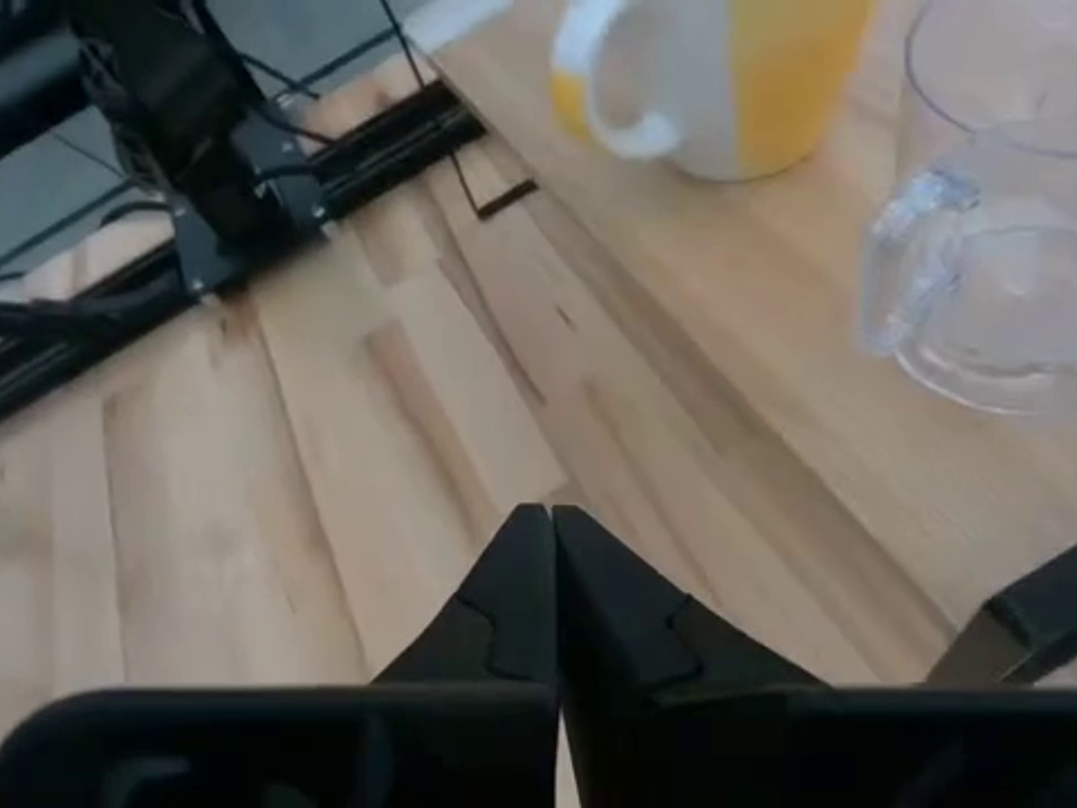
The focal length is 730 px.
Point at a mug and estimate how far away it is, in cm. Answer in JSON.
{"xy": [752, 57], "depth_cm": 20.8}
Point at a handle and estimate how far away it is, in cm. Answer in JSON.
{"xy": [642, 142], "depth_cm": 23.2}
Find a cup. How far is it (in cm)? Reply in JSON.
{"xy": [1071, 164], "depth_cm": 20.8}
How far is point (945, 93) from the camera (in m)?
0.252
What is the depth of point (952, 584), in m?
0.169
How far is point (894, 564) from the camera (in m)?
0.176
